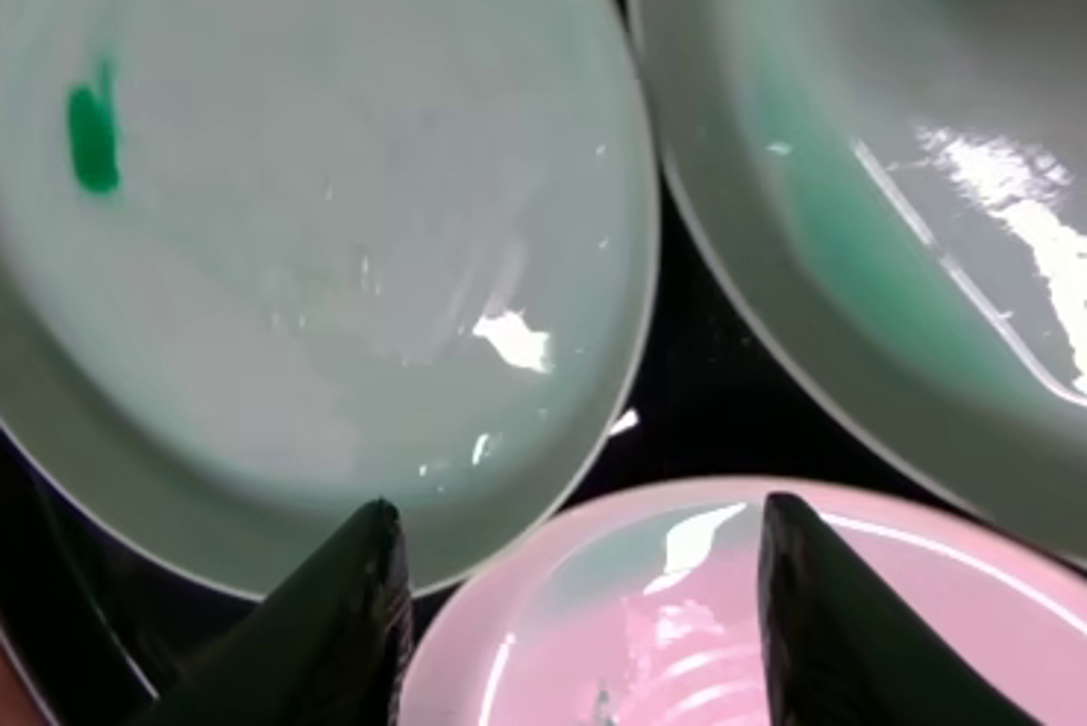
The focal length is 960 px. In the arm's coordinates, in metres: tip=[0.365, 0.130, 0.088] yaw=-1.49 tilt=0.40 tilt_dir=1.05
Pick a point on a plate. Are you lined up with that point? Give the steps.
Plate: pixel (274, 171)
Spot straight below the gripper: (728, 319)
Error right in the image ≈ -0.099 m
Error up in the image ≈ 0.023 m
Image right, in the arm's axes = (cos(yaw), sin(yaw)) = (cos(-1.49), sin(-1.49)) = (0.081, -0.997)
Image up, in the arm's axes = (-sin(yaw), cos(yaw)) = (0.997, 0.081)
Move = error right * image right + error up * image up = -0.099 * (0.081, -0.997) + 0.023 * (0.997, 0.081) = (0.015, 0.101) m
Target = tip + move = (0.365, 0.130) + (0.015, 0.101) = (0.380, 0.231) m
Length of the move = sqrt(0.015^2 + 0.101^2) = 0.102 m
Lined up (within 0.02 m)? 0.102 >= 0.02, so no
